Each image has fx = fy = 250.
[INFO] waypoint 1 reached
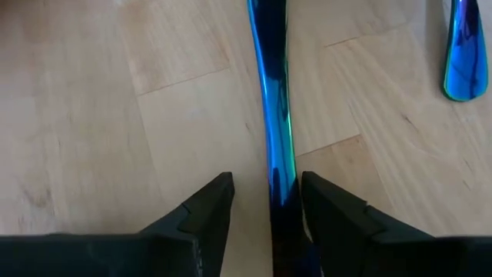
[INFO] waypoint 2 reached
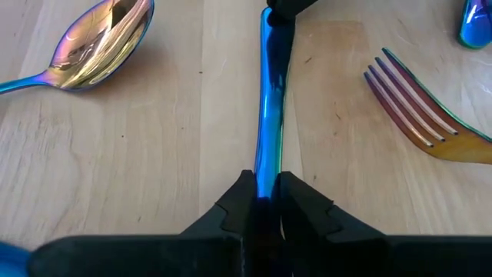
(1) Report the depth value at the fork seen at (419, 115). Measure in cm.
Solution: 10.9 cm
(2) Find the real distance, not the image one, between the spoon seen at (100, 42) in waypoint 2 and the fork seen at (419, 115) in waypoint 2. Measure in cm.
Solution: 14.7 cm
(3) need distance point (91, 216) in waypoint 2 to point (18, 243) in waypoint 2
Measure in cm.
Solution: 2.8 cm
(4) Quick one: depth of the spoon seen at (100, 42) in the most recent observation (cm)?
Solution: 11.4 cm
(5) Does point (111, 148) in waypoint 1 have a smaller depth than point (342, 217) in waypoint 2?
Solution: no
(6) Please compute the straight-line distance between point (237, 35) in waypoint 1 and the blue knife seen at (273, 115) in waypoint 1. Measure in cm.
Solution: 4.5 cm
